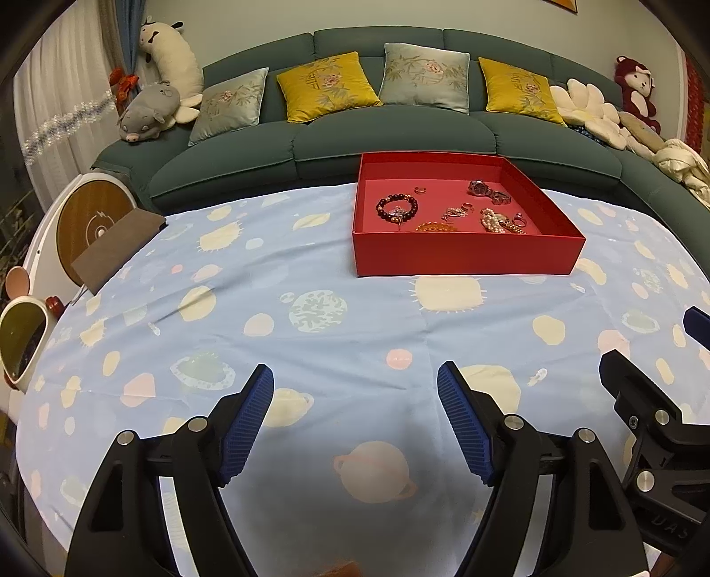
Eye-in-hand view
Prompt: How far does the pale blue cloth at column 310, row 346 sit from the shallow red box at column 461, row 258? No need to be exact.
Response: 15 cm

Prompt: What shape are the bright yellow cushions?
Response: Roughly square

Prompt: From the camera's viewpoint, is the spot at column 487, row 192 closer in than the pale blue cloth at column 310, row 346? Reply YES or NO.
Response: NO

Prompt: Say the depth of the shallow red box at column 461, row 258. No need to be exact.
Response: 24 cm

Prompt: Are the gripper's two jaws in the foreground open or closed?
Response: The gripper is open.

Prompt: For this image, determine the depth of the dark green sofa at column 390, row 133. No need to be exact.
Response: 78 cm

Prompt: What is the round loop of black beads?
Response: It is a beaded bracelet.

